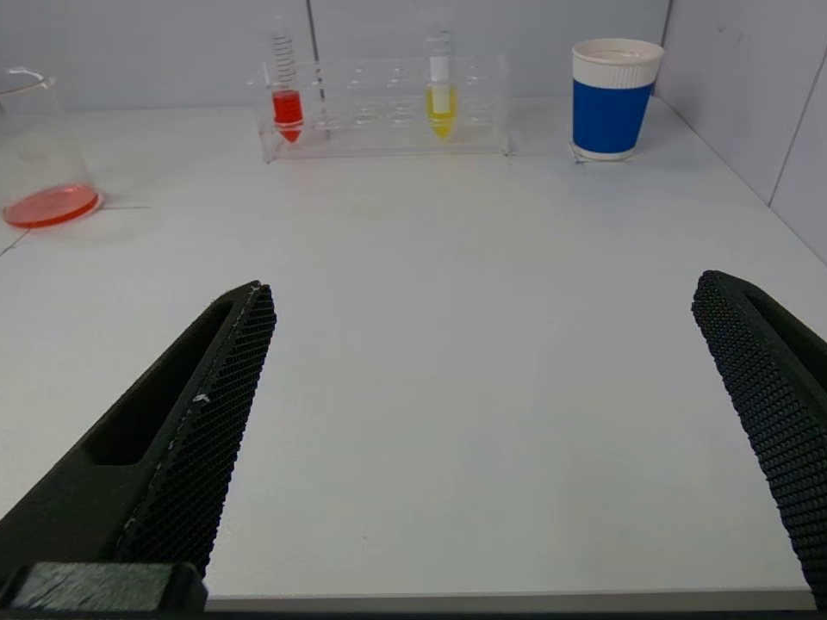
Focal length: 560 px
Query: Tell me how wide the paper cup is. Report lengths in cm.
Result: about 6.2 centimeters
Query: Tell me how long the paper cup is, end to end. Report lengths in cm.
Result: about 10.9 centimeters
